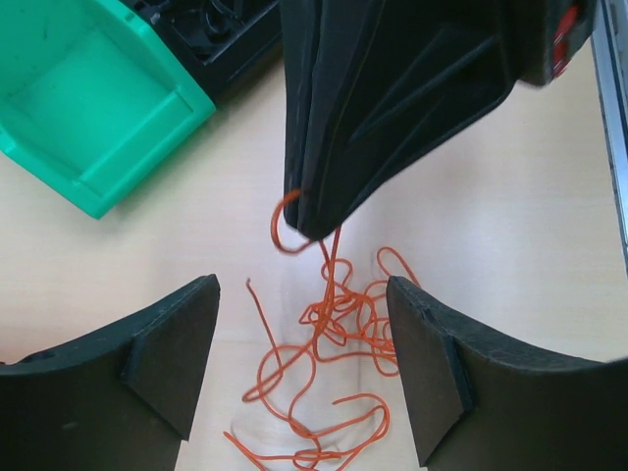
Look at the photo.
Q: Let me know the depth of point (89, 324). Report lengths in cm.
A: 28.0 cm.
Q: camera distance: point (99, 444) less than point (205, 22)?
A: Yes.
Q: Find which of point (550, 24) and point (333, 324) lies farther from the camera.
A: Point (333, 324).
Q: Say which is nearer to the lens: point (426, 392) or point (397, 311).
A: Point (426, 392).
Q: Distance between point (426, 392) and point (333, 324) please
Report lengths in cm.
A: 16.5 cm.
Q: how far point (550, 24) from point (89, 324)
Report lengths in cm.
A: 31.4 cm.
